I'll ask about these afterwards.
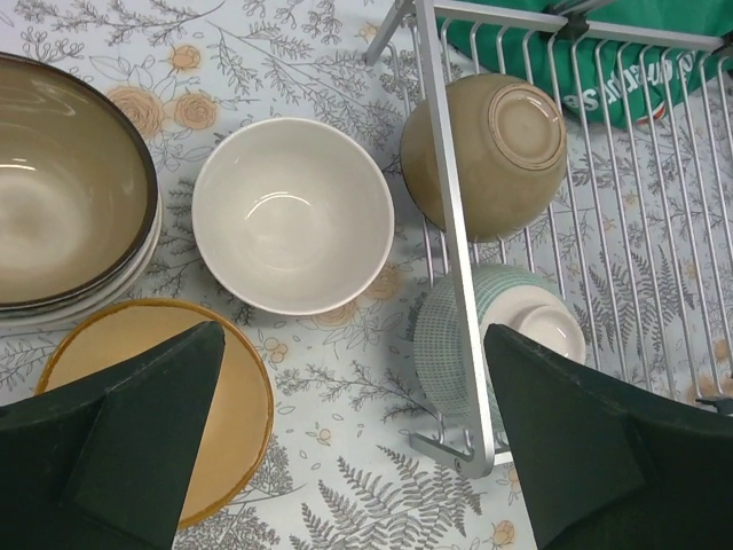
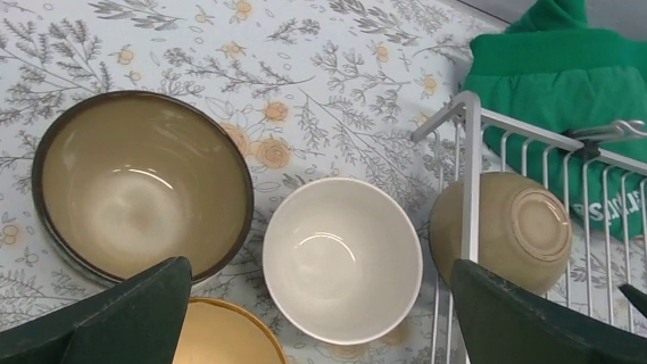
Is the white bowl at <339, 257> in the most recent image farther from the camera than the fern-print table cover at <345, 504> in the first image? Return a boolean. true
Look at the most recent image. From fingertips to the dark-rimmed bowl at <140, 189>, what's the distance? about 17.1 cm
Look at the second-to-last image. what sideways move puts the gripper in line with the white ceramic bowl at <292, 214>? left 4.4 cm
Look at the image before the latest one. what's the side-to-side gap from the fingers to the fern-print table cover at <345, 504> left 0.7 cm
